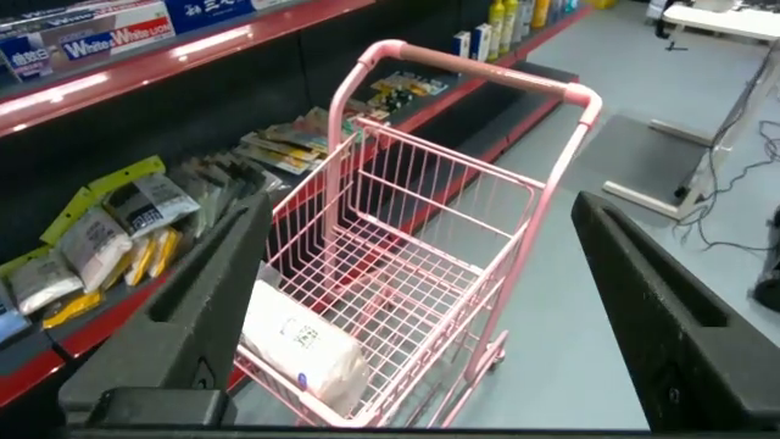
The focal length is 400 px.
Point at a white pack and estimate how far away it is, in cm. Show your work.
Position in the image: (299, 348)
Edge pixels: (284, 374), (322, 319)
Span in pixels = √((322 − 284)² + (374 − 319)²) = 67 px
Real span ≈ 7.3 cm
Depth = focal length × real span / span in pixels = 400 × 7.3 / 67 = 43.6 cm
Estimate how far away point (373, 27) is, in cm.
135.3
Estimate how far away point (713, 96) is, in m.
2.40
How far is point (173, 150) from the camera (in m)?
1.04
